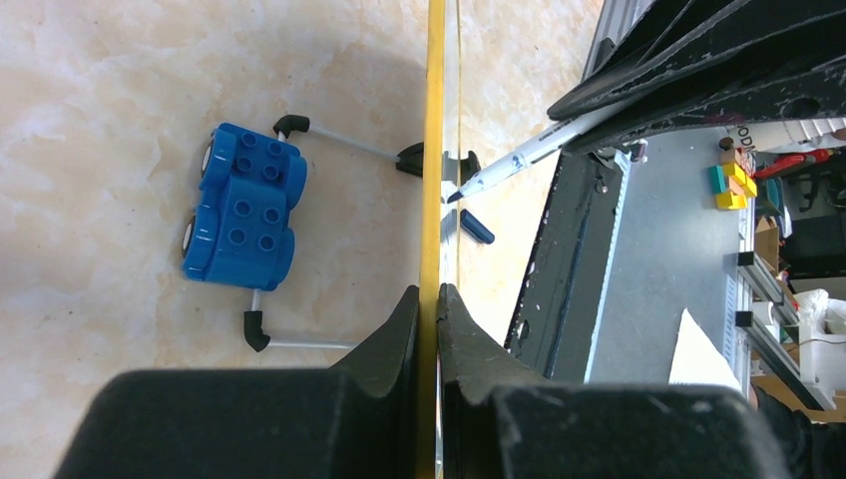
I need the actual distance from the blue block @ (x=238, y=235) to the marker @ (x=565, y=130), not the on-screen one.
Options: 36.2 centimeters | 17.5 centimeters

17.5 centimeters

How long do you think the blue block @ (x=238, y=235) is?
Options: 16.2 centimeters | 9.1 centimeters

9.1 centimeters

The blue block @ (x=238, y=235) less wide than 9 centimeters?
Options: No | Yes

Yes

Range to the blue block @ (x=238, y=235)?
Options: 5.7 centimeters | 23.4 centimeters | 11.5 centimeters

23.4 centimeters

